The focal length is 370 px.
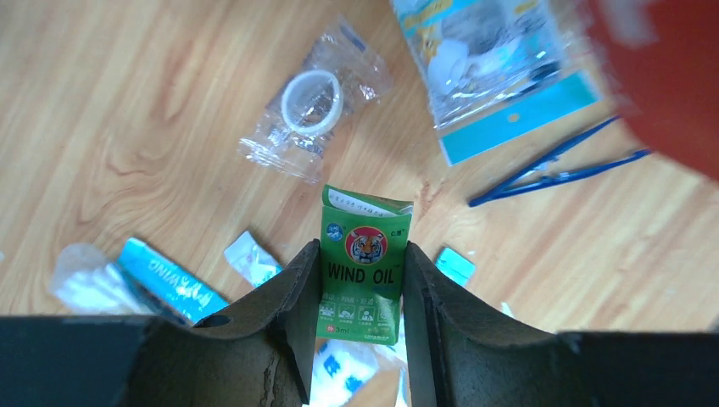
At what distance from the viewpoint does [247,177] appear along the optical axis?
0.218 m

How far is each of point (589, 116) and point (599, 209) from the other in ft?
0.184

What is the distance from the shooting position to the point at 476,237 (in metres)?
0.224

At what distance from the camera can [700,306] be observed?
0.761ft

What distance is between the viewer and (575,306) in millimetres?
232

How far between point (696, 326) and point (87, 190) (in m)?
0.392

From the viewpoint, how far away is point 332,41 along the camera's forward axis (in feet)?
0.653

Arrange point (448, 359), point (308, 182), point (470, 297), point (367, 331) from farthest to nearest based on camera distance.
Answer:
point (308, 182), point (367, 331), point (470, 297), point (448, 359)

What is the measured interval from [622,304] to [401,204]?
7.54 inches

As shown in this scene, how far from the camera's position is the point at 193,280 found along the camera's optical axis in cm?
22.7

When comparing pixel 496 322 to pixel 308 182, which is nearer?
pixel 496 322

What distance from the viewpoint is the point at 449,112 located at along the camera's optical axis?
204mm

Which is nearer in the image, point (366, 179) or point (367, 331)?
point (367, 331)

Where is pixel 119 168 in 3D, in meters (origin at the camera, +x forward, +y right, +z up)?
(0.217, -0.147, 0.023)

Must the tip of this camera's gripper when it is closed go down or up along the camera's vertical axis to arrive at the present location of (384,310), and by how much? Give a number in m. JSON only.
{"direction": "down", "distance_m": 0.022}

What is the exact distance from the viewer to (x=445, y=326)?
2.87 inches

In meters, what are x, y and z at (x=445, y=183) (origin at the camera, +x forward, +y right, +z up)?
(0.218, 0.047, 0.014)

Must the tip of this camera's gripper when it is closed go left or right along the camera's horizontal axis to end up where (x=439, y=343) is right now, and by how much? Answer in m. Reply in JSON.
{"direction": "right", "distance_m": 0.017}

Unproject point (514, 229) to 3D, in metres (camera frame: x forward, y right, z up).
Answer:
(0.223, 0.090, -0.014)

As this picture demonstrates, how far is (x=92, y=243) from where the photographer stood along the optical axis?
0.225 meters

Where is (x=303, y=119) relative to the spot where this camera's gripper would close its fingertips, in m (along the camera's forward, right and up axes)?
(0.047, -0.032, 0.064)

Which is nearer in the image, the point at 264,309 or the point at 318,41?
the point at 264,309

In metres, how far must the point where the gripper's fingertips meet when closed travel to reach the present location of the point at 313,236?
0.081

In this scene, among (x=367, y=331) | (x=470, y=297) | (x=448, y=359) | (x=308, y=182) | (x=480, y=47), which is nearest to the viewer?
(x=448, y=359)

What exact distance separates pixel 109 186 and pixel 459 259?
0.216 meters

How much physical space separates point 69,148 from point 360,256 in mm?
199

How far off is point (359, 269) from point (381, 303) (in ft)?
0.052
